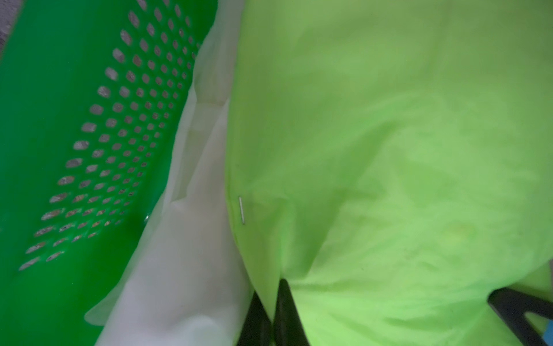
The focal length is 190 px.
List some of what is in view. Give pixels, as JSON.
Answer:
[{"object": "white sheet", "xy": [185, 270]}]

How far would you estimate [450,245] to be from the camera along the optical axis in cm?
10.9

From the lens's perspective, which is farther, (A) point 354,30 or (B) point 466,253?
(B) point 466,253

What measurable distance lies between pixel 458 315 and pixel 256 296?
0.138 meters

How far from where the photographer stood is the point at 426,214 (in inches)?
3.99

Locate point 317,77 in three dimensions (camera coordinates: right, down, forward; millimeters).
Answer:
(21, -43, 91)

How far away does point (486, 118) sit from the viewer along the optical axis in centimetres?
9.1

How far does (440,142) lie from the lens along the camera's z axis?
3.70 inches

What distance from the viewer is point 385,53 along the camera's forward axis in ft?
0.290

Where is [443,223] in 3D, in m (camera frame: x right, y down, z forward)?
(0.093, 0.025, 0.104)

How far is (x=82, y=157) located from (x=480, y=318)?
0.234m

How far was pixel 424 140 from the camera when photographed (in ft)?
0.307

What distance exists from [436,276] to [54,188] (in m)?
0.197

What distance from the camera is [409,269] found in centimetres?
10.9

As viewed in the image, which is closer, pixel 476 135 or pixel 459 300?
pixel 476 135

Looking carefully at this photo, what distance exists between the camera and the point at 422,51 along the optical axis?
89mm

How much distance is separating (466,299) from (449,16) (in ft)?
0.503
